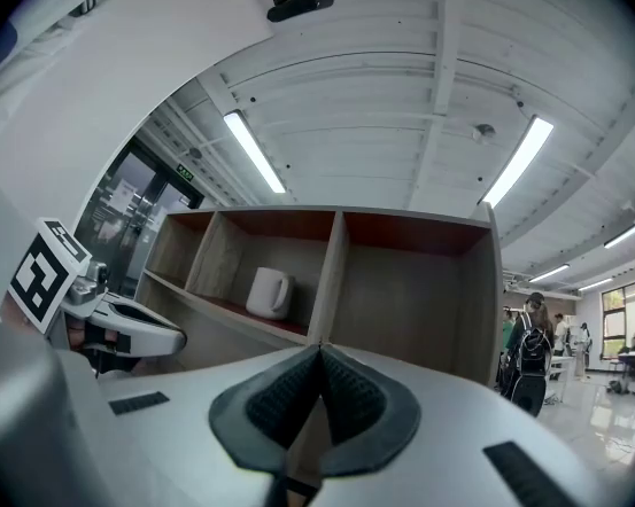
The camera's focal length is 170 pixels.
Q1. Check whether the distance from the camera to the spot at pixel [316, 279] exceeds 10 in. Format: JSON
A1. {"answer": true}

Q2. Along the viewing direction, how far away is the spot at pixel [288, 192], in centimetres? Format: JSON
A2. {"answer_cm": 299}

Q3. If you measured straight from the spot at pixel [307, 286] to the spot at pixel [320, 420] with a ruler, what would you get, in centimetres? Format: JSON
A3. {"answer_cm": 30}

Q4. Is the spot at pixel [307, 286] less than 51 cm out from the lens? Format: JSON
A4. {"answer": true}

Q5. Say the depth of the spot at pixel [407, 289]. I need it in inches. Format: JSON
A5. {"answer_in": 13}

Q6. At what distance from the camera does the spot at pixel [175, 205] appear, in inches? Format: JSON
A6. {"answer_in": 110}

